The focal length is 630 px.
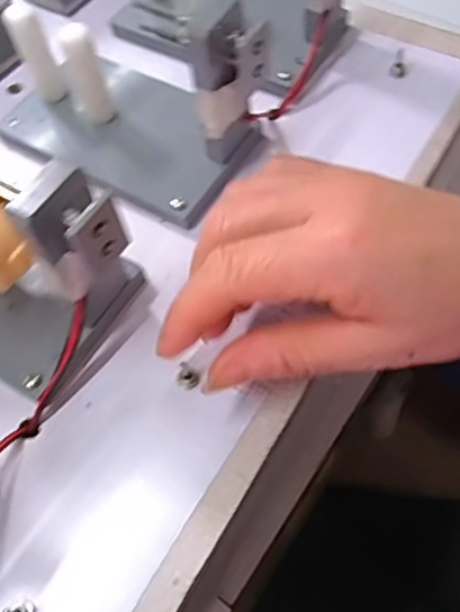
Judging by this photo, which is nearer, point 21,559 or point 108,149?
point 21,559

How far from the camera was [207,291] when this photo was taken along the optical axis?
214 millimetres

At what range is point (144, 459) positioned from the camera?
240mm

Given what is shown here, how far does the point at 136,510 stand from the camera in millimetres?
232

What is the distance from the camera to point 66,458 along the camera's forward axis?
242 mm

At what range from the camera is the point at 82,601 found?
220 millimetres

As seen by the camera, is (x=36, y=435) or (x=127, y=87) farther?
(x=127, y=87)

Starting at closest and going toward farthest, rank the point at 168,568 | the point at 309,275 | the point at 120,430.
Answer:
the point at 309,275 < the point at 168,568 < the point at 120,430

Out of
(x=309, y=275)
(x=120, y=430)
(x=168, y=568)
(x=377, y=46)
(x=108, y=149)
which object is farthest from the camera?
(x=377, y=46)

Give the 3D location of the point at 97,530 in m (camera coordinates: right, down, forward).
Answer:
(-0.047, 0.079, 0.230)

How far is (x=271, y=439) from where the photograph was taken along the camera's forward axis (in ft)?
0.78

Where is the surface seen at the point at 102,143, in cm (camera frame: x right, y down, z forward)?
(-6.3, -8.2, 31.1)

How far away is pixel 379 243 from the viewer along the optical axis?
19.6cm

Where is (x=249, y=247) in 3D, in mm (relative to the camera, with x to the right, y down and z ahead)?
(7, -20, 209)

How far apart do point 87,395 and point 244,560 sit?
106 millimetres

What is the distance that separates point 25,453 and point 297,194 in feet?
0.46

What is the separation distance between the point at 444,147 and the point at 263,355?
0.16m

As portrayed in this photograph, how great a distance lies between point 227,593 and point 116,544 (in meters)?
0.08

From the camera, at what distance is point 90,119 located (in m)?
0.32

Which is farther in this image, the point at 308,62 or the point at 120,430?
the point at 308,62

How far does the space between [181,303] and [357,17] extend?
8.99 inches

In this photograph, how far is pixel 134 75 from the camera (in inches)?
12.81

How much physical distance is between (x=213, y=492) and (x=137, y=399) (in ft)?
0.15
